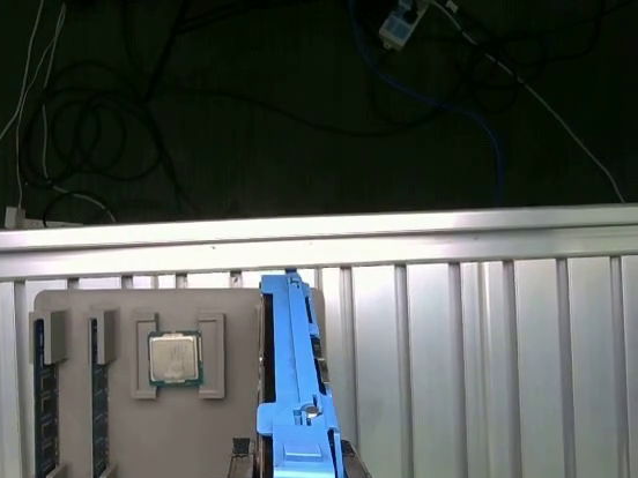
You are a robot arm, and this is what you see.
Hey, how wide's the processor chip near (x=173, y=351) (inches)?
1.4
